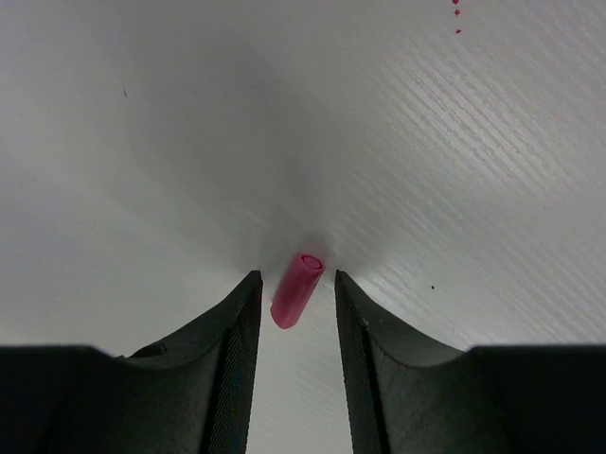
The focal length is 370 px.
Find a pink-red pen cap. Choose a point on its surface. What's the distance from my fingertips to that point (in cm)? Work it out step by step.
Where the fingertips would meet: at (296, 279), depth ~ 14.9 cm
Pink-red pen cap: at (297, 288), depth ~ 14.9 cm
Ahead = object depth - fingertip depth = 14.9 - 14.9 = 0.0 cm
Right of the fingertips ~ 0.0 cm
Down from the fingertips ~ 0.4 cm
Straight-line distance = sqrt(ahead**2 + right**2 + down**2) = sqrt(0.0**2 + 0.0**2 + 0.4**2) = 0.4 cm
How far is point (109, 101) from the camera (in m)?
0.13
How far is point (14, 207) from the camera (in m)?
0.15
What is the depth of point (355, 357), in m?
0.09
